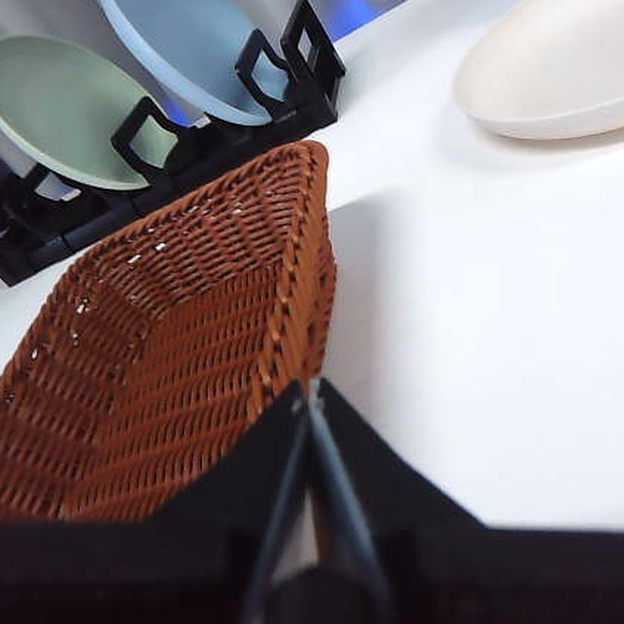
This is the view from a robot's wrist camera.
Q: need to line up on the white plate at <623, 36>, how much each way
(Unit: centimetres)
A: You'd go 19.2 cm right and 5.7 cm up.
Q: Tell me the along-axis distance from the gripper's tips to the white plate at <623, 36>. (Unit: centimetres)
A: Approximately 31.6 cm.
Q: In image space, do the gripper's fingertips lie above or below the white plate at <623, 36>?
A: The gripper's fingertips appear below the white plate at <623, 36> in the photo.
